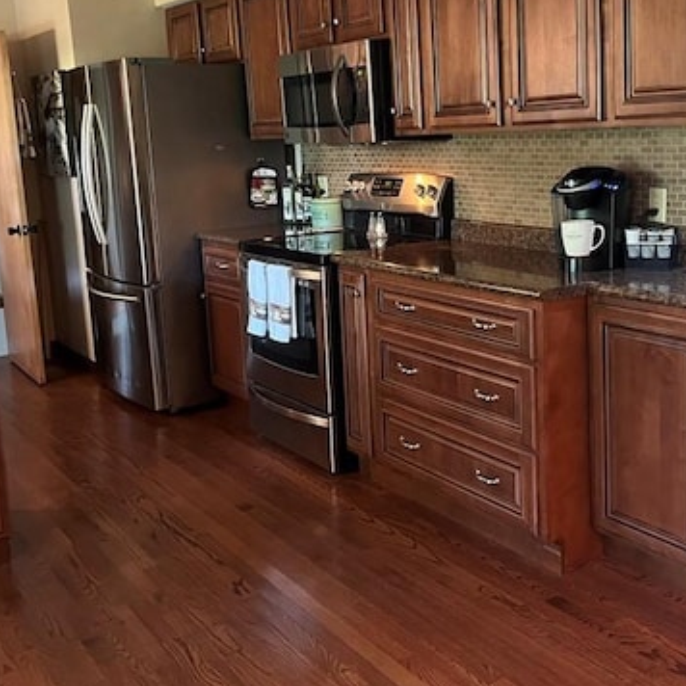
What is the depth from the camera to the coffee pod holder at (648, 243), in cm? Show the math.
Edges: (623, 246), (679, 246)
True size across the line of sight ≈ 18.1 cm
Apparent size = 679 - 623 = 56 px
Focal length ≈ 890 px
Distance from the camera = focal length · true size / apparent size = 890 · 18.1 / 56 = 287.7 cm
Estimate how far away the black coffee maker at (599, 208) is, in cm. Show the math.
Edges: (590, 164), (589, 270)
True size across the line of sight ≈ 34.7 cm
Apparent size = √((590 - 589)² + (270 - 164)²) = 106 px
Distance from the camera = focal length · true size / apparent size = 890 · 34.7 / 106 = 291.3 cm
